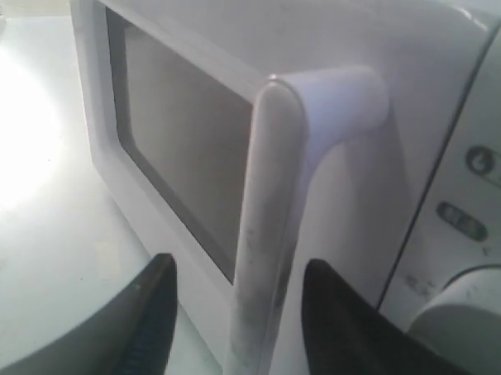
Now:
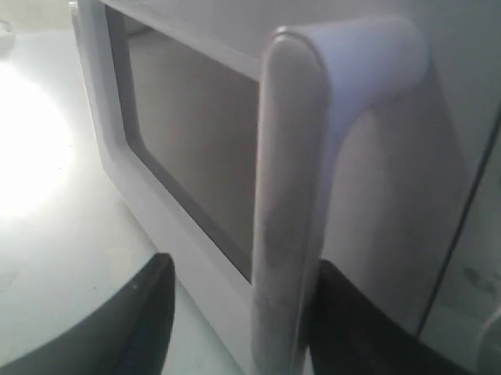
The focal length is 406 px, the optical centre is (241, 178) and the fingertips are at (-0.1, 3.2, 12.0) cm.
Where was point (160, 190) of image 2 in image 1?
[149, 189]
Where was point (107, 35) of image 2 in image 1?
[108, 36]
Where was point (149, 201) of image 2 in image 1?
[137, 199]
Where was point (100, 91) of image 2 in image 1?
[97, 88]
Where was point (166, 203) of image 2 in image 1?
[154, 202]
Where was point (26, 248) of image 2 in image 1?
[15, 237]
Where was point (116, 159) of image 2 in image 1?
[107, 155]
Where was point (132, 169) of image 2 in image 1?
[122, 167]
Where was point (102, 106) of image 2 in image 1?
[98, 104]
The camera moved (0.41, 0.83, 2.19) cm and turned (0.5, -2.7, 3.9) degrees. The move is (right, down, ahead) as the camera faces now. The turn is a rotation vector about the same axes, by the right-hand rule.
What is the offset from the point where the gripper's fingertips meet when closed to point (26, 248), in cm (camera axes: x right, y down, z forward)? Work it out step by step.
Same point in image 1: (15, 237)
Lens distortion: small
With the camera's turn undone = (15, 237) rotated by (-0.5, 2.7, -3.9) degrees = (44, 253)
Disparity in x = 44 − 26 = 18 px
Pixels from centre = 44 − 241 = -197 px
Depth = (focal length × move right − pixels from centre × move ahead) ÷ disparity = (406 × 0.41 − (-197) × 2.19) ÷ 18 = (166.46 − (-431.43)) ÷ 18 = 597.89 ÷ 18 = 33.2 cm
Right of the camera ≈ -17.4 cm
Down from the camera ≈ 5.6 cm
Offset = (right, down, depth) − fingertips = (-17.4, 5.6, 33.2) − (-0.1, 3.2, 12.0) = (-17.3, 2.4, 21.2) cm
Between the fingers? no
